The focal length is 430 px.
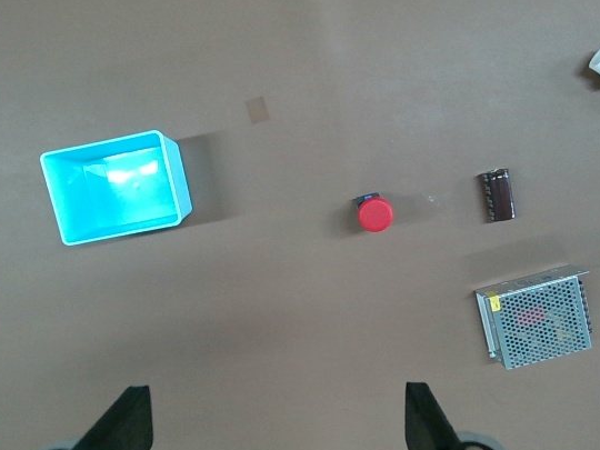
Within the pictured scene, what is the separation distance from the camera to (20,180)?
0.568m

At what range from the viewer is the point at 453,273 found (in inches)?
21.91

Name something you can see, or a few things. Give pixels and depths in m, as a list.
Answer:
- button [375, 213]: 0.479 m
- box [116, 186]: 0.562 m

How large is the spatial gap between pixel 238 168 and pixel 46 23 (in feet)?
0.974

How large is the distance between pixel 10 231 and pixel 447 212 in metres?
0.577

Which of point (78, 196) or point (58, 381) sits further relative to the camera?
point (58, 381)

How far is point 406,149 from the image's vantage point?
539mm

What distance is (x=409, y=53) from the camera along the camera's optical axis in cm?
52.4

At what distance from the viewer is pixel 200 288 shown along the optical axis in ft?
1.890

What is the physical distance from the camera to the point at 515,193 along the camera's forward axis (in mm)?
539

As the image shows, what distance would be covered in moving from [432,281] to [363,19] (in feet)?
1.114

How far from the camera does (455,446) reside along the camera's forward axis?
0.110 m

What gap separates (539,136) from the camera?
0.529 metres

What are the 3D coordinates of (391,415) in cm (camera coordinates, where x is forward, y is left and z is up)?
(58.6, -12.7, -26.3)

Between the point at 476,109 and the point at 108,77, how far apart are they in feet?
1.514

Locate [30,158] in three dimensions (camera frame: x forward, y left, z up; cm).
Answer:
(56.4, 35.1, 8.7)

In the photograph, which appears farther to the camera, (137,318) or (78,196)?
(137,318)

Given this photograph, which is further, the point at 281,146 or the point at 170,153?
the point at 281,146
